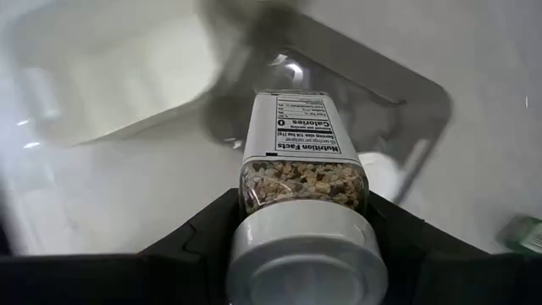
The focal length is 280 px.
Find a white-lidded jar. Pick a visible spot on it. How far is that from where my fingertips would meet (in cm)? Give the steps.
Where the fingertips would meet: pixel (298, 202), depth ≈ 11.0 cm
White-lidded jar: pixel (306, 261), depth ≈ 6.7 cm
Forward = object depth − fingertip depth = 6.7 − 11.0 = -4.3 cm
Right of the fingertips ≈ -0.2 cm
Down from the fingertips ≈ 0.7 cm
Distance = √(forward² + right² + down²) = √((-4.3)² + (-0.2)² + 0.7²) = 4.4 cm
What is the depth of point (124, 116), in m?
0.342
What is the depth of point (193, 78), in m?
0.329
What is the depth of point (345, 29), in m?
0.314
